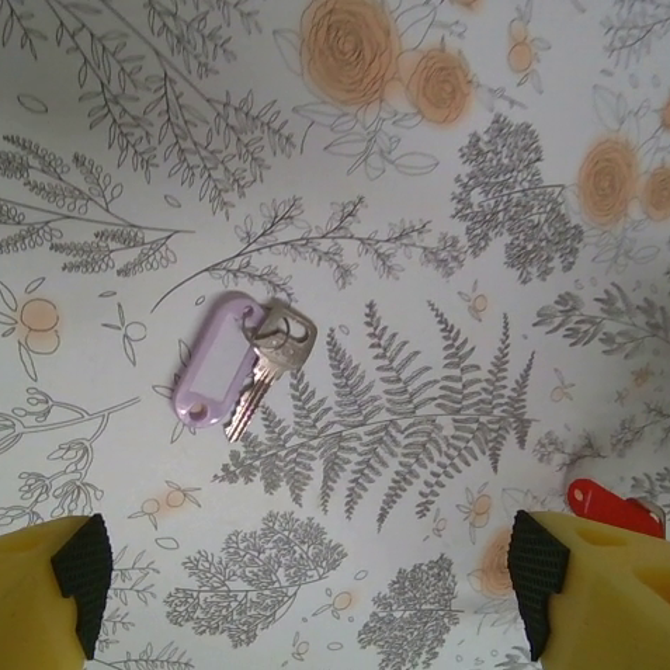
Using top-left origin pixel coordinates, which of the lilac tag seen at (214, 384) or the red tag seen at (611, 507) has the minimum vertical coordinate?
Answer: the lilac tag
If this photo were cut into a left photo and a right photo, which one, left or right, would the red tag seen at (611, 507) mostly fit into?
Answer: right
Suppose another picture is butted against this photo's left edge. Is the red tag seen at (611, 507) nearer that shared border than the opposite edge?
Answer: no
